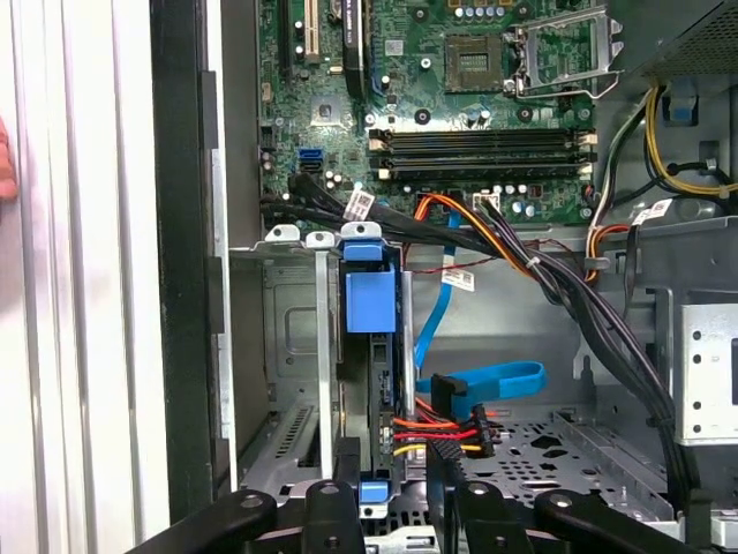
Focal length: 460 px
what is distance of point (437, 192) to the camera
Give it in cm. Roughly 33.2 centimetres.
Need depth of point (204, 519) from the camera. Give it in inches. 3.8 inches.
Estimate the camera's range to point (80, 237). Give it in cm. I'd estimate 36.2 centimetres.
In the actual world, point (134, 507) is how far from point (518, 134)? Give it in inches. Somewhere around 16.5 inches.
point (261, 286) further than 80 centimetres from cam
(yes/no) no
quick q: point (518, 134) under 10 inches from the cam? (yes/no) no
